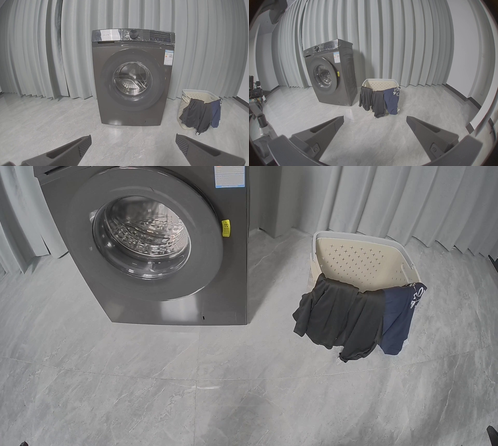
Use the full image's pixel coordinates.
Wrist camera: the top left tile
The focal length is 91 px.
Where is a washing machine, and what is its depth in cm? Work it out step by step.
Location: (133, 78)
Opposite edges: (94, 75), (170, 78)
Span in the image = √((170 - 94)² + (78 - 75)²) = 76 px
Actual span ≈ 58.0 cm
Depth = focal length · actual span / span in the image = 91 · 58.0 / 76 = 69.4 cm
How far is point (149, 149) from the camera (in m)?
0.63
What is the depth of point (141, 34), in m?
0.53
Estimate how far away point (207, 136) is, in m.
0.68
